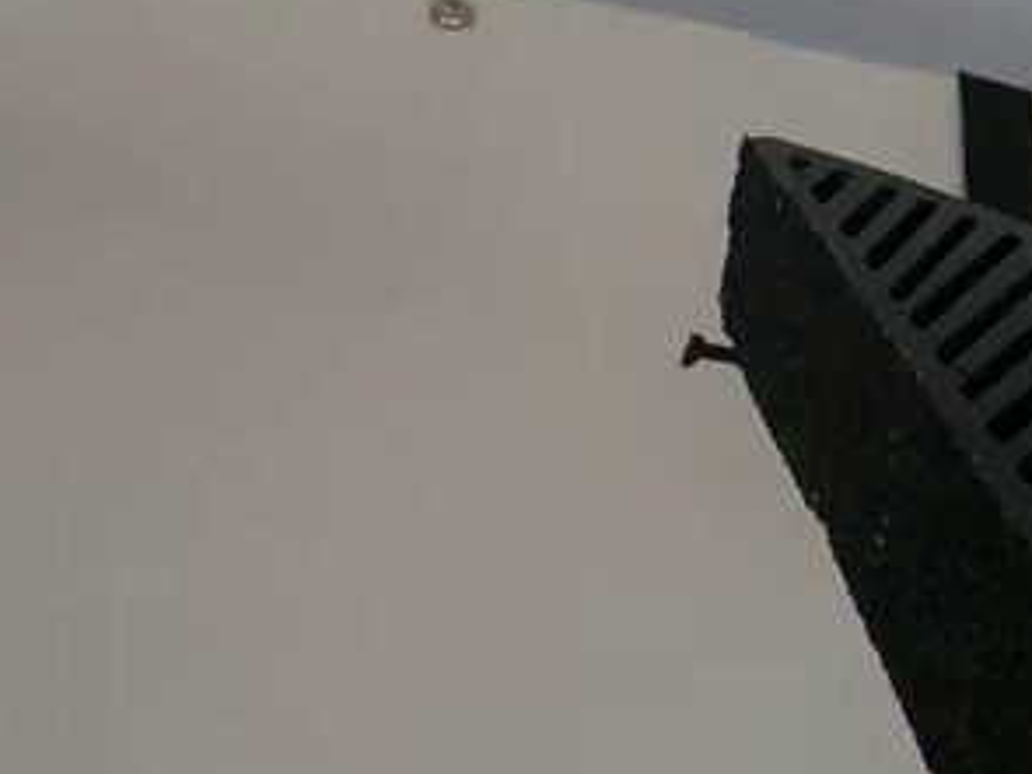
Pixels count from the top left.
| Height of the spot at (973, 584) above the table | 10 in |
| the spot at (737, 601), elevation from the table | 0 in |
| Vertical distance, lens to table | 13 in |
